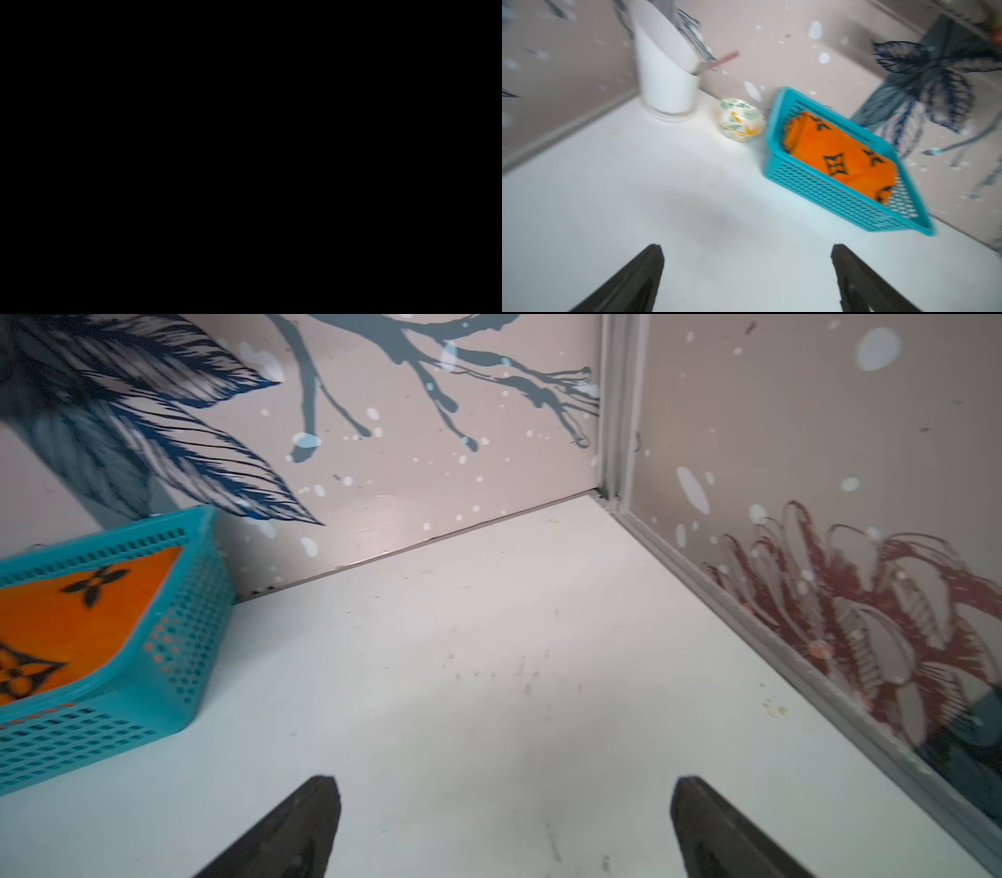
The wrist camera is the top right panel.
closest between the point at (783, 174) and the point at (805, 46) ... The point at (783, 174).
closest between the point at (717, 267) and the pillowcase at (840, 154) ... The point at (717, 267).
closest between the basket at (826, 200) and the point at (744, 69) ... The basket at (826, 200).
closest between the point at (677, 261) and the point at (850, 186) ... The point at (677, 261).
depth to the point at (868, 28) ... 37.6 centimetres.
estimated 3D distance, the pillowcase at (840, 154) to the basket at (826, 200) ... 10.8 centimetres.
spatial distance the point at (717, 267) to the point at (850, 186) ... 32.0 centimetres.
